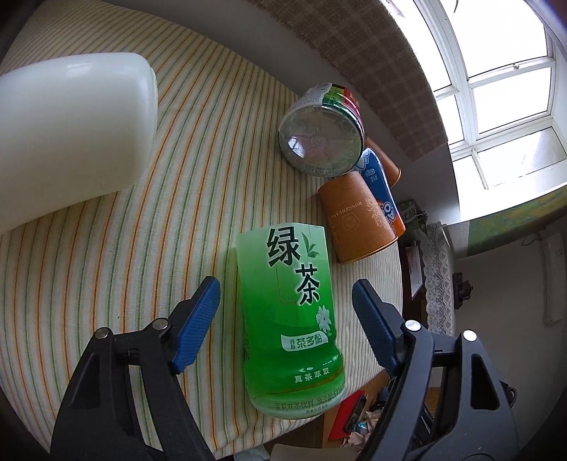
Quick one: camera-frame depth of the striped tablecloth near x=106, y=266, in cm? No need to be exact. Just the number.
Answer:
9
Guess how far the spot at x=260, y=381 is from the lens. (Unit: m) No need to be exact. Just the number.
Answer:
0.09
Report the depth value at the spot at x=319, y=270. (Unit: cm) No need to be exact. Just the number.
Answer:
12
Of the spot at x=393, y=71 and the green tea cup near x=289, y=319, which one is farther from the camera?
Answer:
spot at x=393, y=71
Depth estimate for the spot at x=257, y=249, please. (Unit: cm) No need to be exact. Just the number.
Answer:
12
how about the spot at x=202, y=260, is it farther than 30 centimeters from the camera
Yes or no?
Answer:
no
